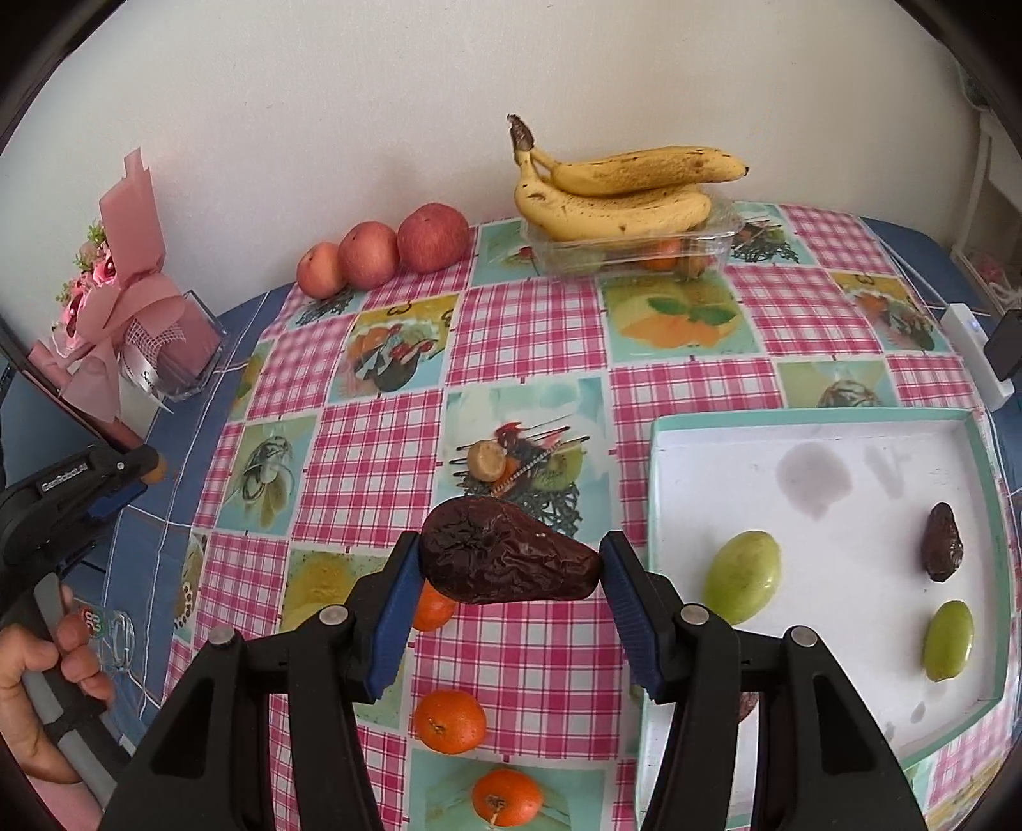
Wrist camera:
Q1. Would the dark wrinkled avocado take up more of the picture if it were relocated to the small tan fruit seen at (486, 461)'s position?
A1. no

Q2. Nudging the white tray seen at (824, 429) so it sits further from the image's vertical centre line means moving it which way, left or right?
A2. right

Q3. Under the convention that brightness falls off with distance from the lens in a depth image, which object shows up more brightly, the small tan fruit seen at (486, 461) or the dark wrinkled avocado?
A3. the dark wrinkled avocado

Q4. Which side edge of the image is the white tray seen at (824, 429) close to, right or left?
A4. right

